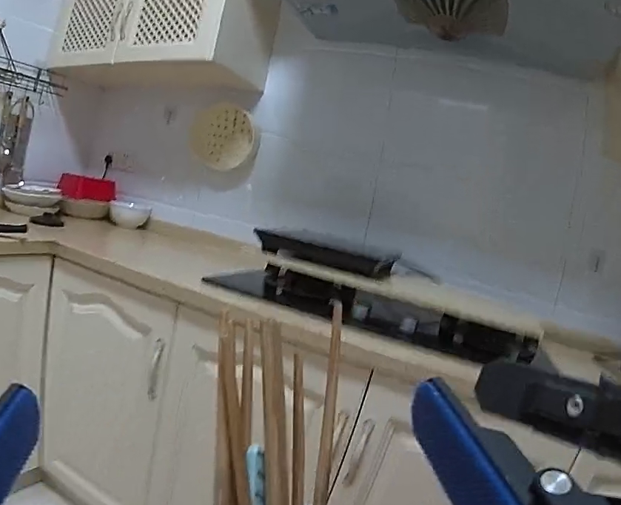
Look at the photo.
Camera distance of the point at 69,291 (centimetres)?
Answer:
99.1 centimetres
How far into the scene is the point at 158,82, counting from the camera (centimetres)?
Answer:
146.3 centimetres
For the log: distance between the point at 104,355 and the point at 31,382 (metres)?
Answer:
0.289 metres
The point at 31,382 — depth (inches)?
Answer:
40.0 inches
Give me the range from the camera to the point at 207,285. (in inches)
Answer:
36.1 inches
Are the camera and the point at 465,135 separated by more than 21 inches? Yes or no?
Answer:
yes
